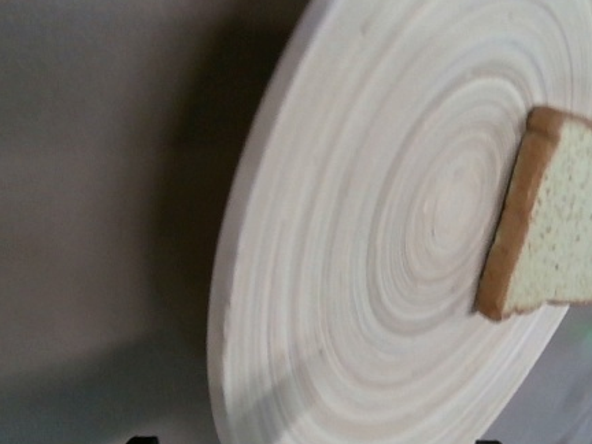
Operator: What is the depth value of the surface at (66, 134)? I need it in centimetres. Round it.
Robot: 13 centimetres.
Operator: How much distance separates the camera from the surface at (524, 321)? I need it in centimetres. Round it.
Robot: 32 centimetres.
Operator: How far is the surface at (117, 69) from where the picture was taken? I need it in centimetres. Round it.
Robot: 13 centimetres.
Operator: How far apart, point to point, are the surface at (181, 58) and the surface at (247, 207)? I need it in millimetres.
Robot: 48 millimetres.
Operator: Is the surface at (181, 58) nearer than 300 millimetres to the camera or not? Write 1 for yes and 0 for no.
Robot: 1
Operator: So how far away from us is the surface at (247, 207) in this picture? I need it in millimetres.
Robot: 120 millimetres.
